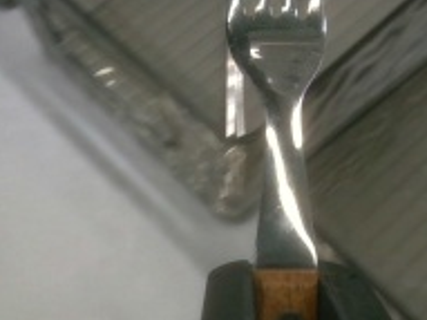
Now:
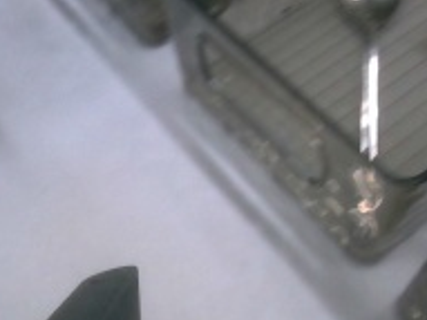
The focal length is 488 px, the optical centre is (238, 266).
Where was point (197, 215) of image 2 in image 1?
[65, 187]
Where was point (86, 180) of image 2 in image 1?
out of view
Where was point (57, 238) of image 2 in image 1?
out of view
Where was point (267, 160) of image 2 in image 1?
[130, 125]
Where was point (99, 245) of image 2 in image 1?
out of view
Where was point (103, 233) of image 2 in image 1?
out of view
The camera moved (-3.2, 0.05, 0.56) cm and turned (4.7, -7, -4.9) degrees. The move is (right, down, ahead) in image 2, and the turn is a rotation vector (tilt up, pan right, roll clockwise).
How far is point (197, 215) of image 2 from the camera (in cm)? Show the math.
In image 1: (65, 187)
Lens distortion: small
Without the rotation = (65, 187) rotated by (-4.7, 7, 4.9) degrees = (136, 218)
Parallax in x = 136 - 197 = -61 px
Pixels from centre = 136 - 238 = -102 px
Depth = (focal length * move right - pixels from centre * move ahead) / parallax = (488 * (-3.2) - (-102) * 0.56) / (-61) = (-1561.6 - (-57.12)) / (-61) = -1504.48 / (-61) = 24.7 cm
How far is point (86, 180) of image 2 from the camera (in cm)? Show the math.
In image 1: out of view, so can't triangulate
Estimated depth ~ 25.7 cm
